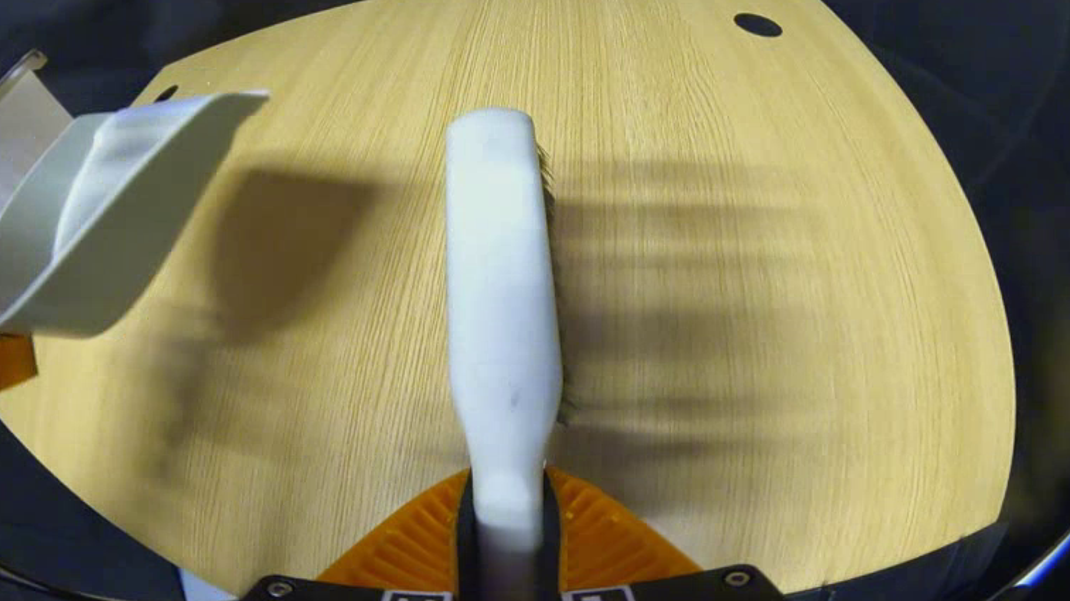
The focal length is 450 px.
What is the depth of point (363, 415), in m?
0.21
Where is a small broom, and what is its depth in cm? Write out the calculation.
Position in the image: (503, 292)
Opposite edges: (461, 427), (556, 422)
Apparent size = √((556 − 461)² + (427 − 422)²) = 95 px
True size ≈ 2.4 cm
Distance from the camera = focal length × true size ÷ apparent size = 450 × 2.4 ÷ 95 = 11.4 cm
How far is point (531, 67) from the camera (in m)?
0.31
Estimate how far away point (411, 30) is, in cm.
36.7
